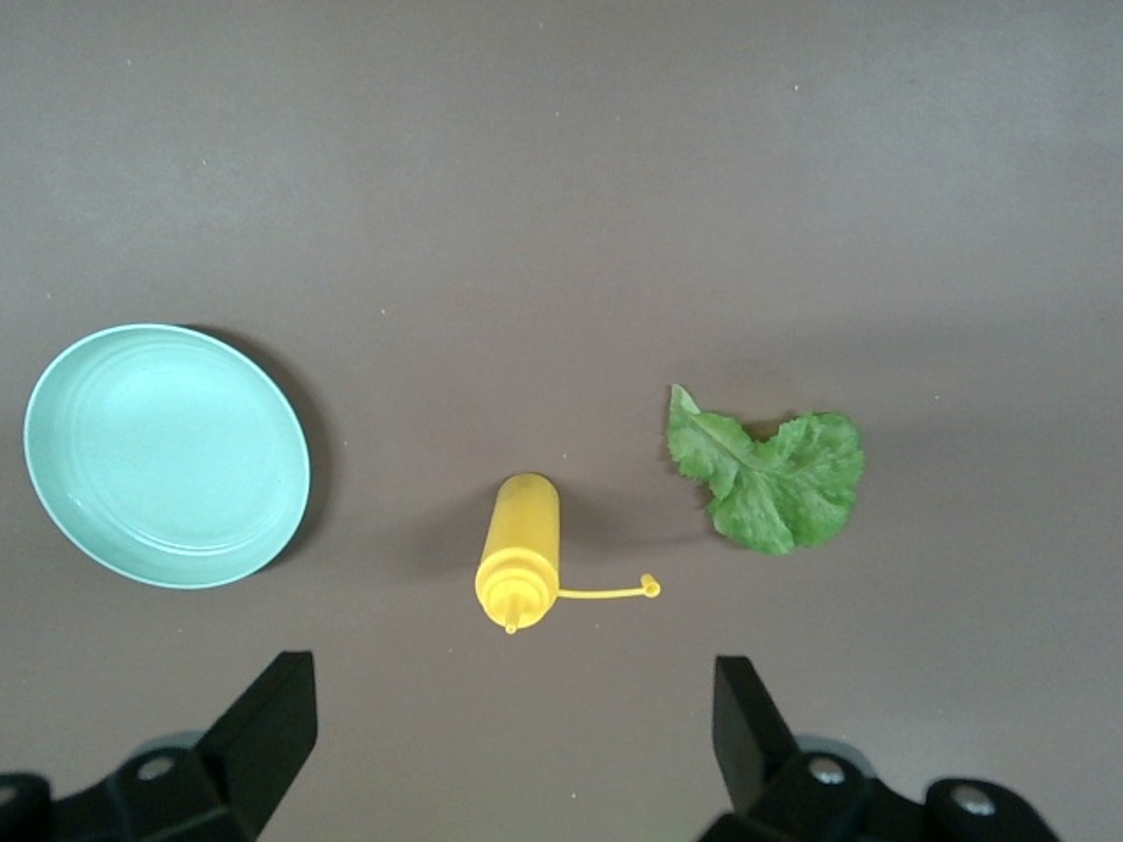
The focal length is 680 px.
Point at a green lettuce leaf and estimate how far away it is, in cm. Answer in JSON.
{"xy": [774, 476], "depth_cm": 50.3}
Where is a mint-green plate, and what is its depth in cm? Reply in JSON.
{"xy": [167, 455], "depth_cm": 49.7}
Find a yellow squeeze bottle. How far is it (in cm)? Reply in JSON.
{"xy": [518, 553], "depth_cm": 38.3}
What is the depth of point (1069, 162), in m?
0.46
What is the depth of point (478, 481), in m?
0.51
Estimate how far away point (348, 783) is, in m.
0.58
